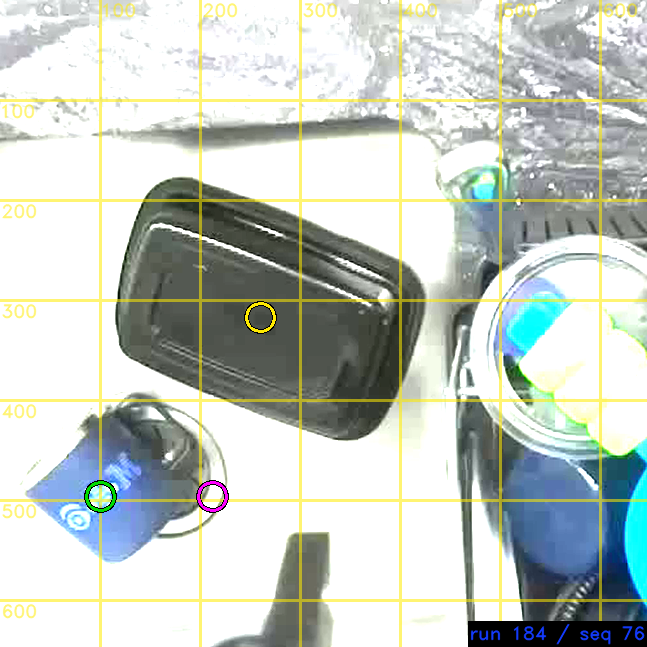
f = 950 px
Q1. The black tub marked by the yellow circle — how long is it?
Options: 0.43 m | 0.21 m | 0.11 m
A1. 0.21 m

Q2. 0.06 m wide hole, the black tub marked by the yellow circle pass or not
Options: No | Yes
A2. No

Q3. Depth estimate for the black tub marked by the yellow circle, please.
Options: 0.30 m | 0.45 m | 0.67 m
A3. 0.67 m

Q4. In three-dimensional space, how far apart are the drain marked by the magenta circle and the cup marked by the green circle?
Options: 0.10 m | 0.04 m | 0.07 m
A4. 0.10 m

